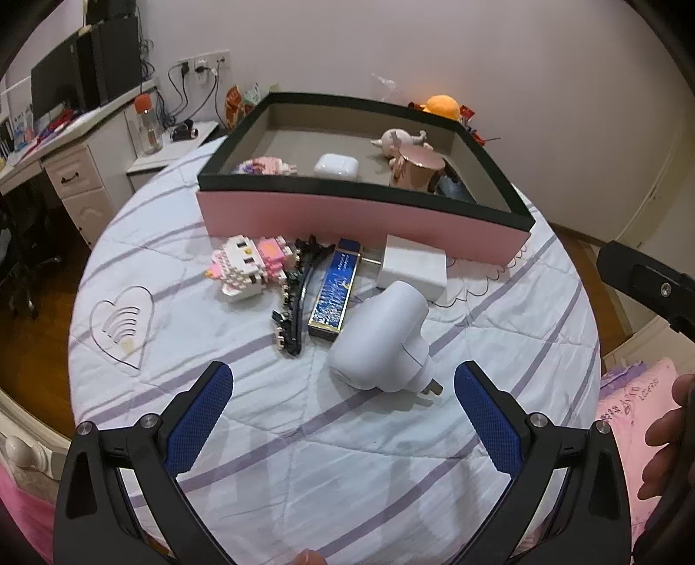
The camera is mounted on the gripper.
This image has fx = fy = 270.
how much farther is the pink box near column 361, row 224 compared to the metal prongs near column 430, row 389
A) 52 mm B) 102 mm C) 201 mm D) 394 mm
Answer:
A
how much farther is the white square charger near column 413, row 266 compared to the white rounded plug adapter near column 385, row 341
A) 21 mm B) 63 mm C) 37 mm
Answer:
B
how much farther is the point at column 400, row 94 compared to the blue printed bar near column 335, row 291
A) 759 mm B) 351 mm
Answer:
A
